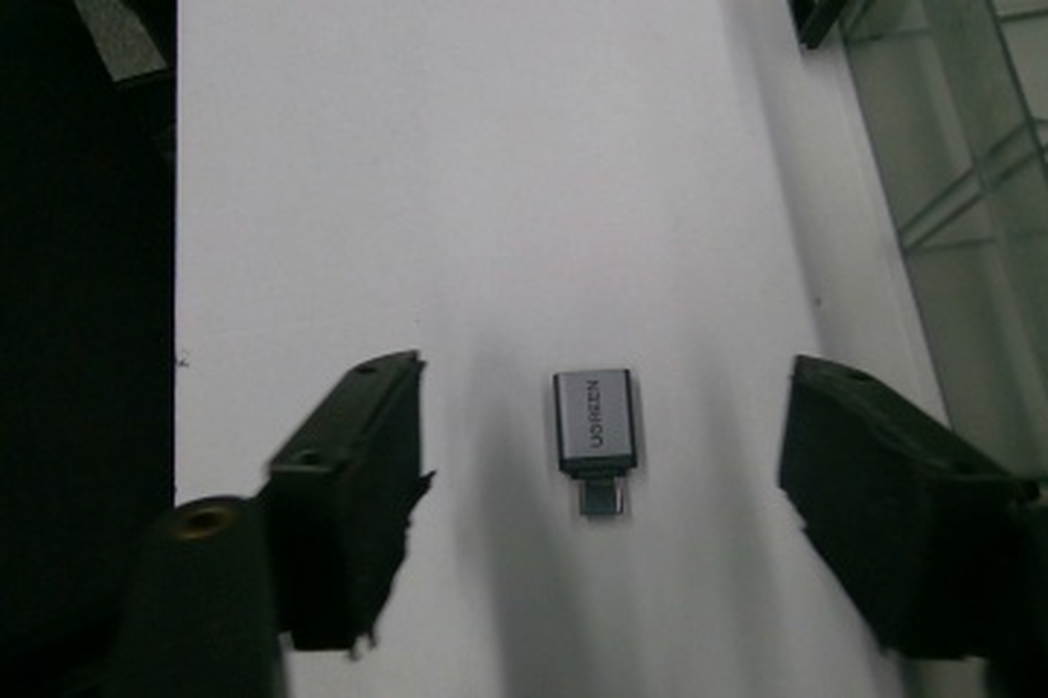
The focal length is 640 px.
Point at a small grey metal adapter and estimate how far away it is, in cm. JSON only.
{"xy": [595, 417], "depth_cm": 11.6}
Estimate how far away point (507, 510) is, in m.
0.12
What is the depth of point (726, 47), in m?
0.14
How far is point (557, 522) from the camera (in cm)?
11.9
